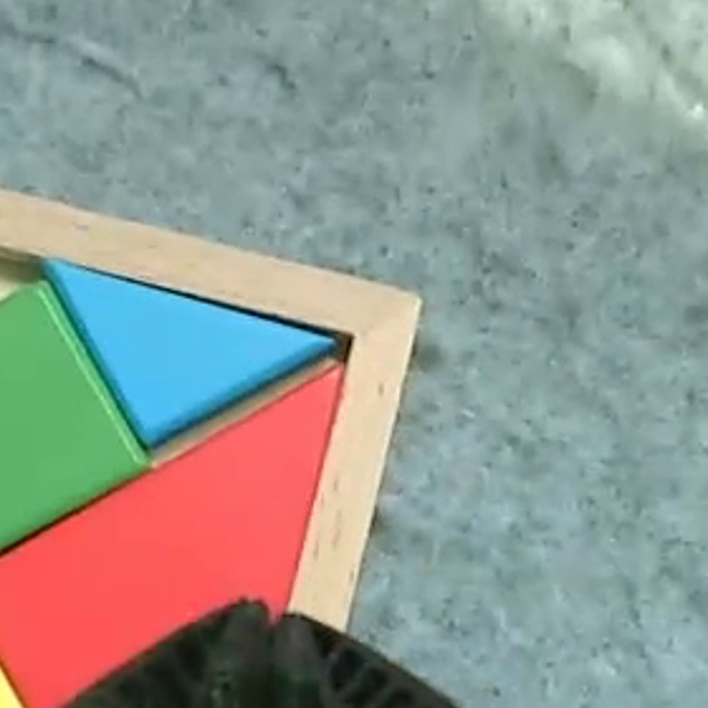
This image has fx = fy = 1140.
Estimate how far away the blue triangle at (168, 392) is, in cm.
17.8
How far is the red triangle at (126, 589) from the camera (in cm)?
16.9
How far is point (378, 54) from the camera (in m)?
0.199
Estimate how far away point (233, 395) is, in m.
0.178
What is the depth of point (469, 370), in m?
0.190
